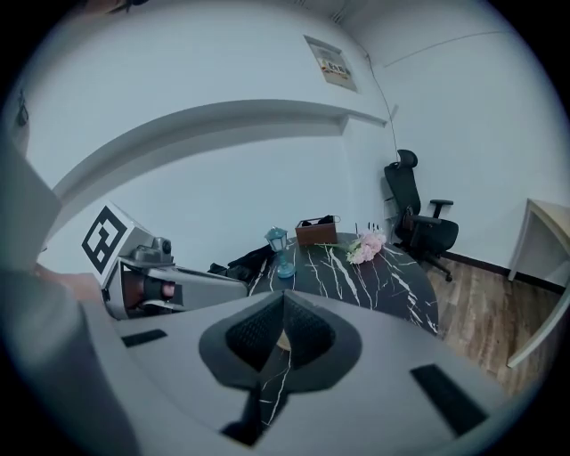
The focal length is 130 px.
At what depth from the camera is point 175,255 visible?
0.573m

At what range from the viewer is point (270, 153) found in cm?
72.6

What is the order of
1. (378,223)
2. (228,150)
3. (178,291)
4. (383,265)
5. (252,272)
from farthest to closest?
(378,223) → (228,150) → (252,272) → (383,265) → (178,291)

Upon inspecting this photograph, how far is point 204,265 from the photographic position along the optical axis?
2.132 feet

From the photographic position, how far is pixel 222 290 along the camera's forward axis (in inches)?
4.66

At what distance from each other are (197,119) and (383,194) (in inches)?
61.60

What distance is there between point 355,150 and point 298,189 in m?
0.598

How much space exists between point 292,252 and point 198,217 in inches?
19.97

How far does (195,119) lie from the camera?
18.55 inches

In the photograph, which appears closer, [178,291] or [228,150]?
[178,291]

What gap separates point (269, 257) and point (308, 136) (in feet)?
2.704

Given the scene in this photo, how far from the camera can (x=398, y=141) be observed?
996 millimetres

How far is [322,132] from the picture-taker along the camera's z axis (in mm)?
863

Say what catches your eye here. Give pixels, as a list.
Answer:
- pale desk [557,215]
- black office chair [419,223]
- bowl [285,341]

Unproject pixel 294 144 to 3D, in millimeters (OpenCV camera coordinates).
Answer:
(60, -517, 781)

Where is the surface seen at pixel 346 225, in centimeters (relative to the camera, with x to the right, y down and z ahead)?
(52.5, 0.2, 109.7)

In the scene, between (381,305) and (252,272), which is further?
(252,272)

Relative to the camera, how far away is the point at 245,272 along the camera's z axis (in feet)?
1.688
